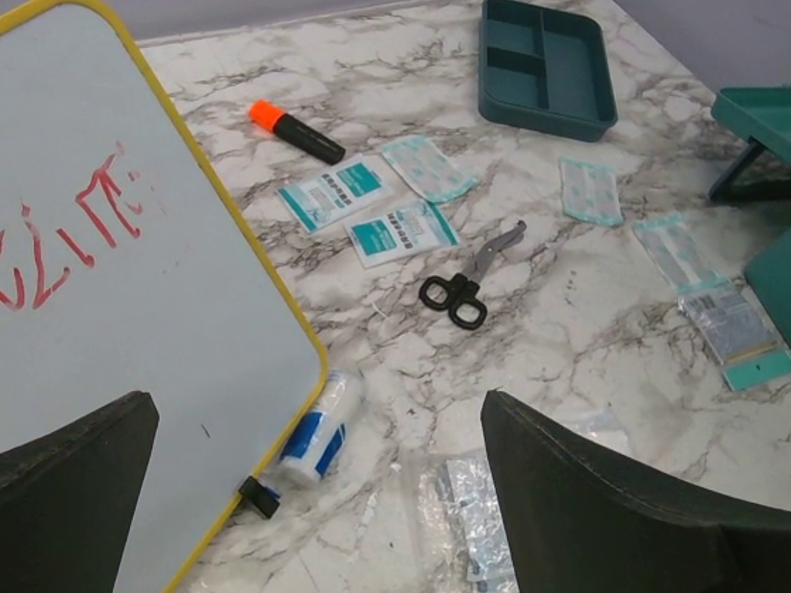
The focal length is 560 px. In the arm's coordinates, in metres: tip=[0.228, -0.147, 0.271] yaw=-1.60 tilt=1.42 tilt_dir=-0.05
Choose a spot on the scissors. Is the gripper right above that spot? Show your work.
Scissors: pixel (441, 292)
Going straight down, the gripper lands at: (284, 562)
Offset right in the image ≈ 0.126 m
Offset up in the image ≈ 0.227 m
Image right, in the arm's axes = (cos(yaw), sin(yaw)) = (cos(-1.60), sin(-1.60)) = (-0.029, -1.000)
Image up, in the arm's axes = (-sin(yaw), cos(yaw)) = (1.000, -0.029)
Move = offset right · image right + offset up · image up = 0.126 · (-0.029, -1.000) + 0.227 · (1.000, -0.029) = (0.223, -0.133) m
New position = tip + move = (0.228, -0.147) + (0.223, -0.133) = (0.451, -0.280) m
Length of the move = √(0.223² + (-0.133)²) = 0.260 m
Lined up (within 0.02 m)? 0.260 ≥ 0.02, so no
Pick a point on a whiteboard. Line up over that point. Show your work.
Whiteboard: pixel (76, 264)
Going straight down, the gripper lands at: (284, 562)
Offset right in the image ≈ -0.113 m
Offset up in the image ≈ 0.106 m
Image right, in the arm's axes = (cos(yaw), sin(yaw)) = (cos(-1.60), sin(-1.60)) = (-0.029, -1.000)
Image up, in the arm's axes = (-sin(yaw), cos(yaw)) = (1.000, -0.029)
Move = offset right · image right + offset up · image up = -0.113 · (-0.029, -1.000) + 0.106 · (1.000, -0.029) = (0.109, 0.110) m
New position = tip + move = (0.228, -0.147) + (0.109, 0.110) = (0.337, -0.037) m
Length of the move = √(0.109² + 0.110²) = 0.155 m
Already lined up (within 0.02 m)? 0.155 ≥ 0.02, so no
